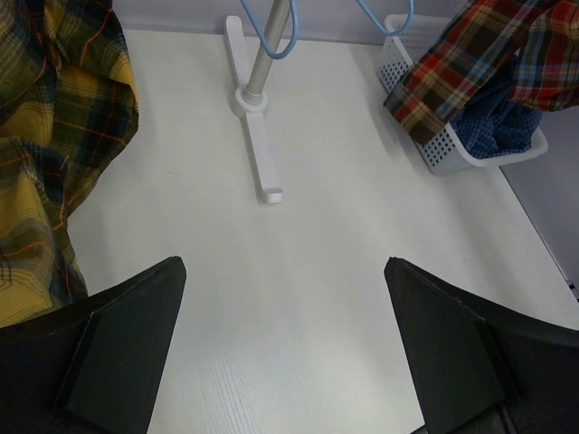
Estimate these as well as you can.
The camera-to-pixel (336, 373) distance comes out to 45.9 cm.
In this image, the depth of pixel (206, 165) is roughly 51.8 cm.
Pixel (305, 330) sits 46.8 cm from the camera.
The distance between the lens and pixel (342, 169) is 61.0 cm.
